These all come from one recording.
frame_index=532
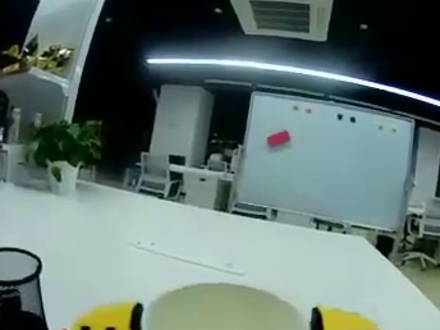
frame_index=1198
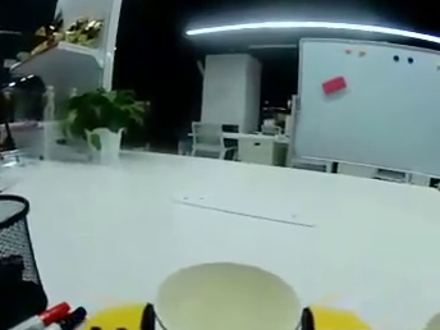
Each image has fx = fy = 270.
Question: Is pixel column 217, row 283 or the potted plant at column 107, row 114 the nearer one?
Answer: pixel column 217, row 283

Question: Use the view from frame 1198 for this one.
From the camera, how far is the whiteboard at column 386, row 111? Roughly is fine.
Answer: approx. 103 cm

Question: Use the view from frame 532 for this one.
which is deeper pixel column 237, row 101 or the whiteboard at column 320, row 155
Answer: pixel column 237, row 101

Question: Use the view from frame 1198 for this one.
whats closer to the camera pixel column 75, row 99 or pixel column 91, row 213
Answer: pixel column 91, row 213

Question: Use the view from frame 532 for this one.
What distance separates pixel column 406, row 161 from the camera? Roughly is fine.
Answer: approx. 115 cm

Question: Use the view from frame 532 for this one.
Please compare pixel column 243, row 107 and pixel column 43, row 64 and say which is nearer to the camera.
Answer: pixel column 43, row 64

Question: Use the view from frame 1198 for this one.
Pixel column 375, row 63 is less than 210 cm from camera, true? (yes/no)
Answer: yes

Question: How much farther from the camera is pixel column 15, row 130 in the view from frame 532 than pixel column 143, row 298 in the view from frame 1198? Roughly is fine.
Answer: 84 cm

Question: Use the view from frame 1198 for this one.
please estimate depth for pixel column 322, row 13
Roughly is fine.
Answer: approx. 317 cm

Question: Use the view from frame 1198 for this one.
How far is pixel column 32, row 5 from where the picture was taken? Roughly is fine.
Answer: approx. 269 cm

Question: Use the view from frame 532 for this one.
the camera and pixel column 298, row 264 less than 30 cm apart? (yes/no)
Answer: no

